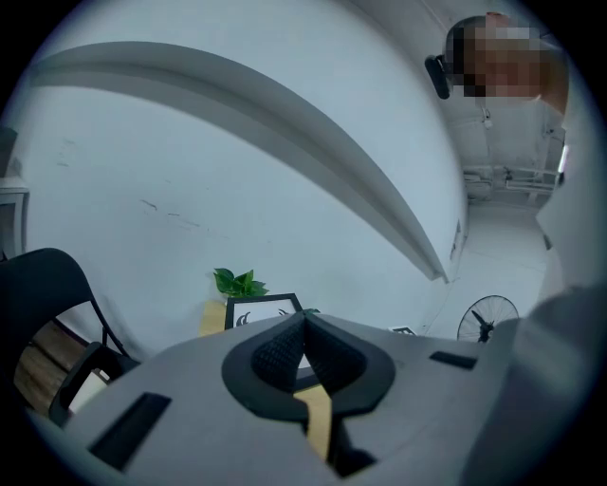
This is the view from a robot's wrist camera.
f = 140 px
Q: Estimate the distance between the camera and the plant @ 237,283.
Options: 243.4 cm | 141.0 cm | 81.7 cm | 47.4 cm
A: 47.4 cm
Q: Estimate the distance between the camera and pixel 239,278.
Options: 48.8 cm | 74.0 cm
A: 48.8 cm
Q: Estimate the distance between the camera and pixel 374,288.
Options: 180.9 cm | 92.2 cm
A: 92.2 cm
